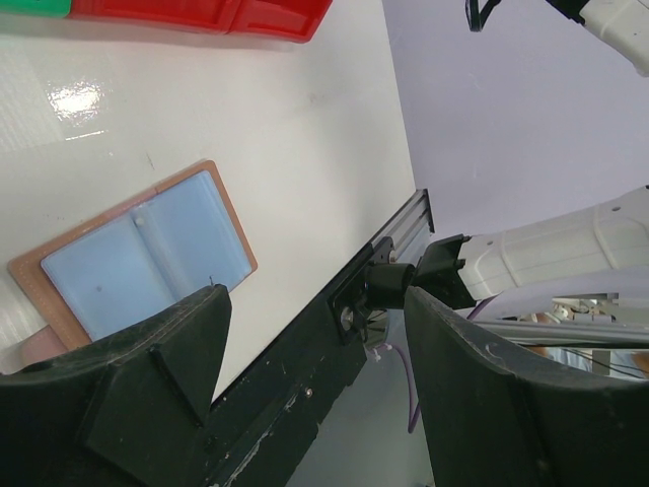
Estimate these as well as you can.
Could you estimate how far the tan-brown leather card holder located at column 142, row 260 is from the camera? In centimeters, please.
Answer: 26.5 centimeters from the camera.
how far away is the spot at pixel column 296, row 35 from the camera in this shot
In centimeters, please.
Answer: 37.7 centimeters from the camera.
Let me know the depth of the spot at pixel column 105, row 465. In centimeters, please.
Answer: It's 7.1 centimeters away.
